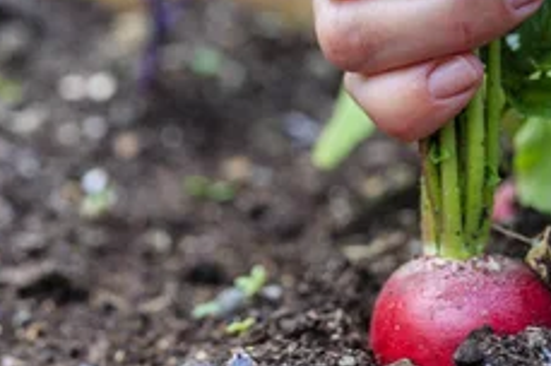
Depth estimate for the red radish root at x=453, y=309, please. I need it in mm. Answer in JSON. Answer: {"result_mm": 407}
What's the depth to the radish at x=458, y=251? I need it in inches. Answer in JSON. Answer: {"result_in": 16.6}
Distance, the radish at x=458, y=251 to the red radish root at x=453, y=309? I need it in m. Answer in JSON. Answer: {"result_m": 0.018}
